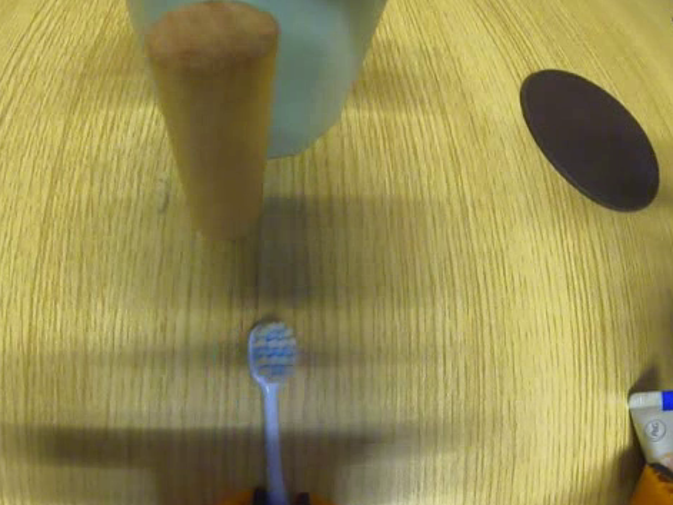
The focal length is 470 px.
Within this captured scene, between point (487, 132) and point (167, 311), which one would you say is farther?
point (487, 132)

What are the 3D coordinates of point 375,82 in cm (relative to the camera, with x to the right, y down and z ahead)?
(2.0, -9.4, 20.8)

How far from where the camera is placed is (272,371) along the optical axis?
0.152 m

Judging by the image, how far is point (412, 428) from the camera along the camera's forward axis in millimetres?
156

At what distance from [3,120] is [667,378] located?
36.5 centimetres

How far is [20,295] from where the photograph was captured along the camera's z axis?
146 millimetres

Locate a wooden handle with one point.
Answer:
[216, 115]

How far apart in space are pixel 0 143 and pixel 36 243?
65mm

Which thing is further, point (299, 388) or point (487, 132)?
point (487, 132)

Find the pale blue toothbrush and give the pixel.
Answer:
(272, 412)

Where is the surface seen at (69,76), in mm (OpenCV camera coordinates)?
(-125, -103, 181)

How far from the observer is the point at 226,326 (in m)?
0.156

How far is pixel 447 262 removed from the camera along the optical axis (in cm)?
18.2

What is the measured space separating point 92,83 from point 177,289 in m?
0.125

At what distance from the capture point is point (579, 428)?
16.9 centimetres

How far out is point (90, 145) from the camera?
0.171m

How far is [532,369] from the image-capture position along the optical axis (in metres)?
0.174

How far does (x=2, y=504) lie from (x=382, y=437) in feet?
0.498
